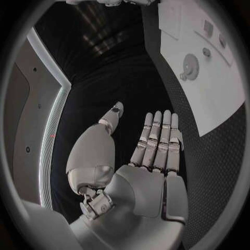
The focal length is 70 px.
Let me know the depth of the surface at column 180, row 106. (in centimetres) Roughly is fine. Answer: 23 cm
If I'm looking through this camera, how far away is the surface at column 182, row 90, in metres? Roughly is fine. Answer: 0.19 m
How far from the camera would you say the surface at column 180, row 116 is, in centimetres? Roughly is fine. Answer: 24 cm
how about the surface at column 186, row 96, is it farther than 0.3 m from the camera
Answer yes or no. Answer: no
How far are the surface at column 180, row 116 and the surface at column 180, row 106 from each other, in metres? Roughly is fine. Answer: 0.03 m
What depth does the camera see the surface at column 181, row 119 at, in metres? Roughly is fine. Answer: 0.23 m
